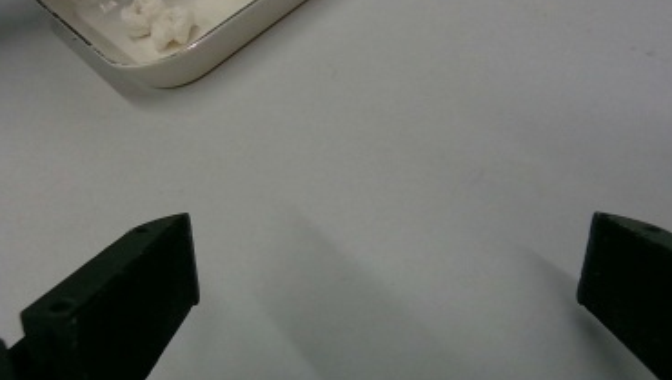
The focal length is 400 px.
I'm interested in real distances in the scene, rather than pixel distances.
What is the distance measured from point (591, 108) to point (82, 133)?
0.675 feet

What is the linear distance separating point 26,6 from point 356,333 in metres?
0.310

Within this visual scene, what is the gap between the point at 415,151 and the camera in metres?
0.136

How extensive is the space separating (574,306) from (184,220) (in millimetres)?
97

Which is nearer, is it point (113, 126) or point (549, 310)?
point (549, 310)

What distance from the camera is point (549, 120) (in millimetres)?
132

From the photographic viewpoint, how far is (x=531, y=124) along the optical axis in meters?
0.133

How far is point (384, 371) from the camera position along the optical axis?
0.099m

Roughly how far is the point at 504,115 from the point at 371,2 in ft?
0.309

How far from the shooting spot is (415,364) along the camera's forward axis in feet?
0.322

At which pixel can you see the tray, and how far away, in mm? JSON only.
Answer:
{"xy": [227, 35], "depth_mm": 176}

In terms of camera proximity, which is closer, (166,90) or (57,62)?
(166,90)

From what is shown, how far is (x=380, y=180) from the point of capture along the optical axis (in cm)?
13.2

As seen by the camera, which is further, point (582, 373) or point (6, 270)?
point (6, 270)

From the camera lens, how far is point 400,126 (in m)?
0.144

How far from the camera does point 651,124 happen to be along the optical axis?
0.123m

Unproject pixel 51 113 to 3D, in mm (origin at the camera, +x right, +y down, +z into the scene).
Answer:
(-136, -37, 194)

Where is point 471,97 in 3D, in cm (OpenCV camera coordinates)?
(5.0, -3.4, 14.5)
